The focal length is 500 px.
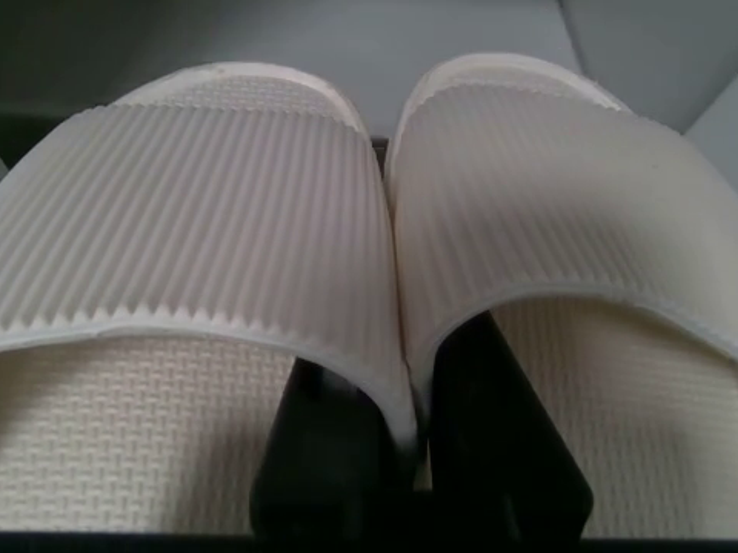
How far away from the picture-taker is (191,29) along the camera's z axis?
0.287 meters

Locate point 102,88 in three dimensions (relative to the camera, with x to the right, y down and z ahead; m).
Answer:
(-0.148, -0.104, 0.268)

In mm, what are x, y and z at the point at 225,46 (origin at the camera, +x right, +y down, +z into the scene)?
(-84, -134, 284)

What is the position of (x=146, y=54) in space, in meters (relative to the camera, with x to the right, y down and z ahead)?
(-0.127, -0.126, 0.277)

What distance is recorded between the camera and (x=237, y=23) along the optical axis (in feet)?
0.953

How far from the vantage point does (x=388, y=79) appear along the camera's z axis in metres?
0.276

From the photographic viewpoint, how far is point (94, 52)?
0.899ft

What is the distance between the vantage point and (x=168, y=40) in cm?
28.2

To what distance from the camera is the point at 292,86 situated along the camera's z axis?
168mm

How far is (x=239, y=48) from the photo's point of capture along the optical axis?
285 millimetres

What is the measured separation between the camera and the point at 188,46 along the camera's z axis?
0.282 metres

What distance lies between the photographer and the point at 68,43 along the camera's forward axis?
0.904ft
